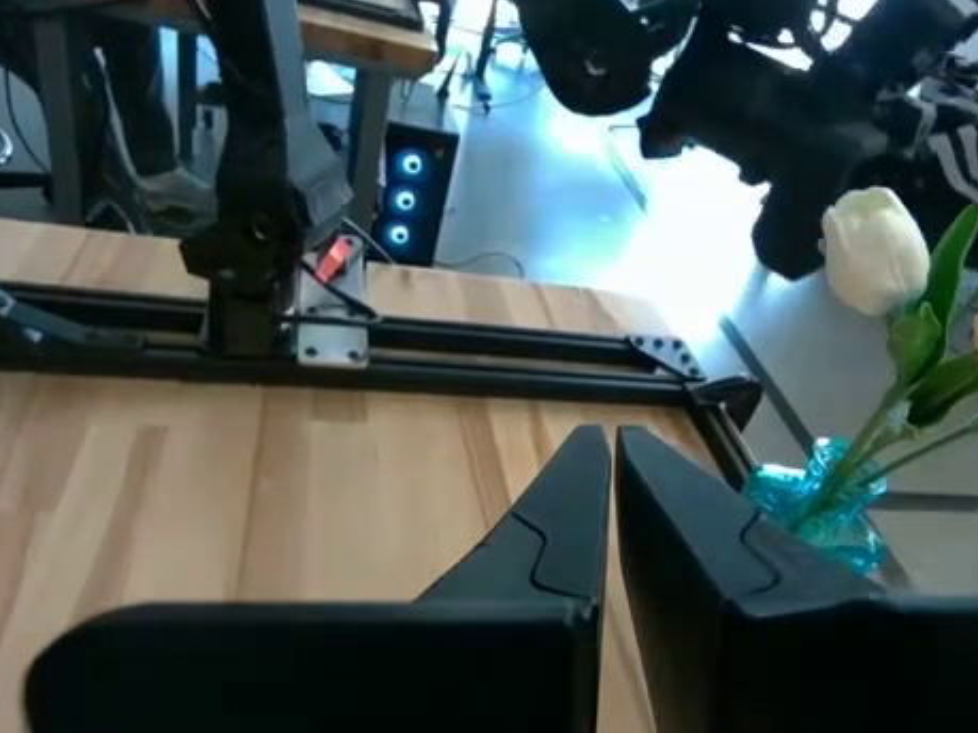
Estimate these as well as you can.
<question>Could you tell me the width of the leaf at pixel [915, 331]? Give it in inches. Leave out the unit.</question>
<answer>0.8</answer>
